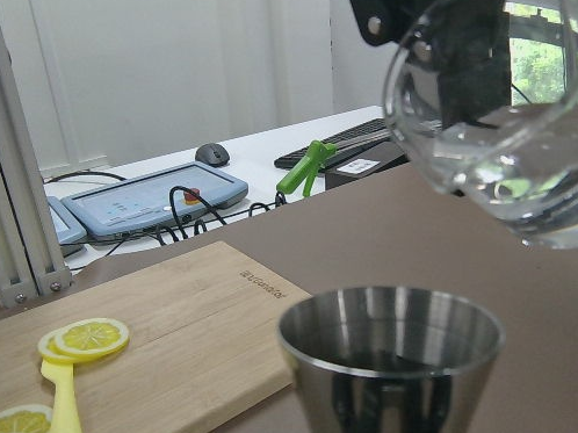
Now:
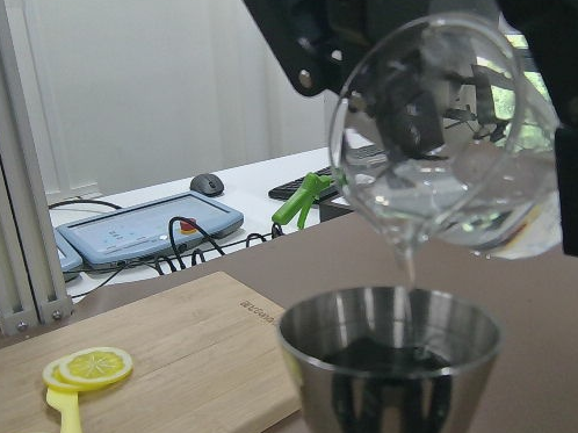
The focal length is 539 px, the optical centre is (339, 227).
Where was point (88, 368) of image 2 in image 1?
[84, 339]
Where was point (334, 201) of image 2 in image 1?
[340, 169]
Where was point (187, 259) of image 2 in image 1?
[189, 230]
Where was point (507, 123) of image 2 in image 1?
moved
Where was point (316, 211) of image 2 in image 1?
[321, 180]
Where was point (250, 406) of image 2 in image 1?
[246, 377]
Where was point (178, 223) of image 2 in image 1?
[181, 193]
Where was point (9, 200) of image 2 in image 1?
[1, 170]
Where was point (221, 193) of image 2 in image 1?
[226, 163]
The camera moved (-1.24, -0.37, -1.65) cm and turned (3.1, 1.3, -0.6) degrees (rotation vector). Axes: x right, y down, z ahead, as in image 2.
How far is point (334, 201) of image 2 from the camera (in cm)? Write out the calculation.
In image 1: (340, 169)
Lens distortion: small
Without the rotation = (340, 169) rotated by (-3.1, -1.3, 0.6) degrees = (328, 198)
Shift in x = 328 - 334 = -6 px, too small to triangulate
Depth ≈ 104.2 cm
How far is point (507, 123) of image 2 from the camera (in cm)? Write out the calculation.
In image 1: it moved, so can't triangulate
Depth ≈ 16.0 cm
